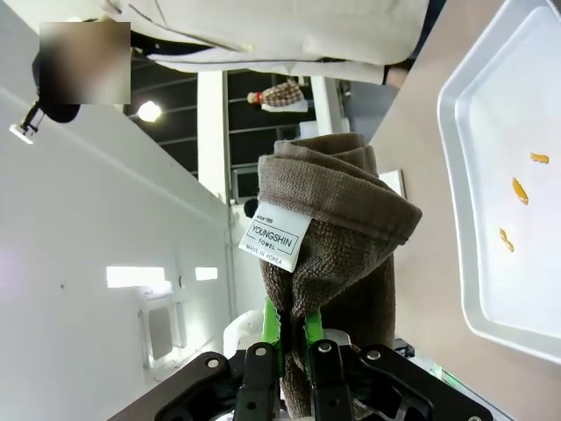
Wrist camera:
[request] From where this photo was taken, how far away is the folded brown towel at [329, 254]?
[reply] 11.3 cm
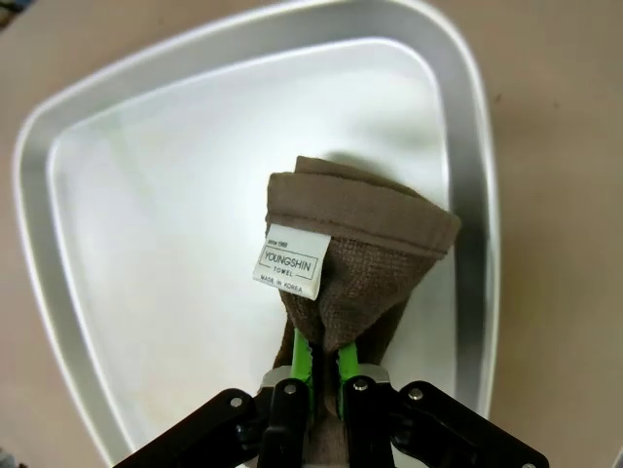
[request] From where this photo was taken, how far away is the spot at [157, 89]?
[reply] 18.0 cm
